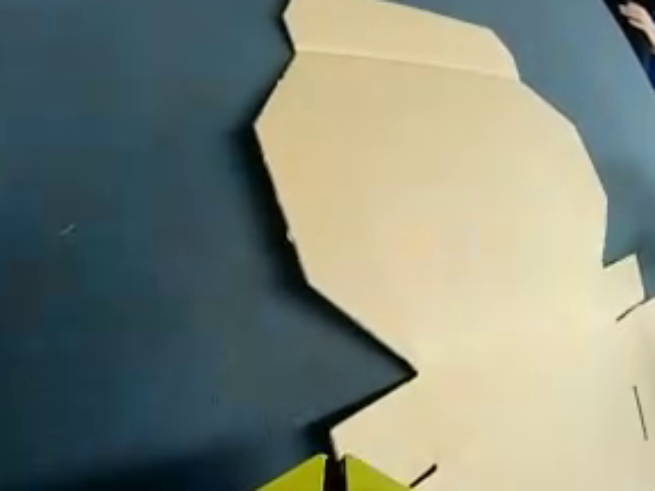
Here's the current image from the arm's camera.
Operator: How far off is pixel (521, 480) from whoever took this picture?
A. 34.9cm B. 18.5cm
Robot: B
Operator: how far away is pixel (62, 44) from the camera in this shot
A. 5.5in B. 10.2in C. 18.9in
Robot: A
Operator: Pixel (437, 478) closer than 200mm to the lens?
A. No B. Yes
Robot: B
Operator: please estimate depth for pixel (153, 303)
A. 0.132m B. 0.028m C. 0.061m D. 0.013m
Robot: A
